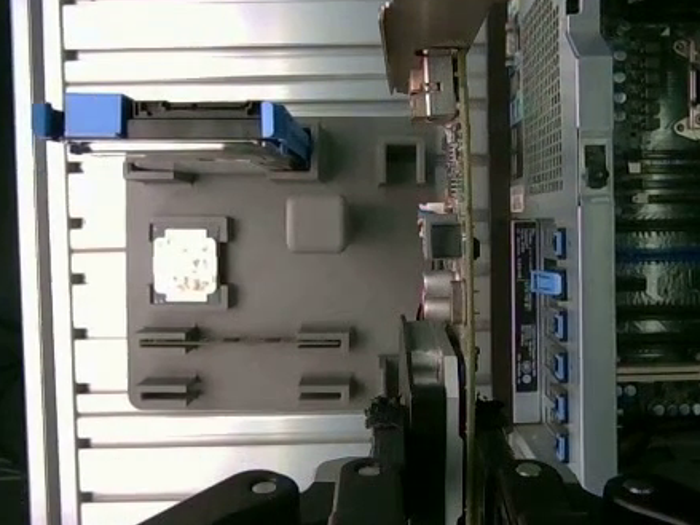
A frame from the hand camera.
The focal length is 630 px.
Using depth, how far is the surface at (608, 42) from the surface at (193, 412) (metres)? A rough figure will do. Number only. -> 0.39
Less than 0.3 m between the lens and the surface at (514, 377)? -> no
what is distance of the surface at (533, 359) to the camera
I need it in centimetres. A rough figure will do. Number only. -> 43
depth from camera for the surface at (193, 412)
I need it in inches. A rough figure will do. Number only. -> 19
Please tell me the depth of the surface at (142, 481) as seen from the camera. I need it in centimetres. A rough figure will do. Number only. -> 48
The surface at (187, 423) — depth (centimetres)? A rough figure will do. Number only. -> 47
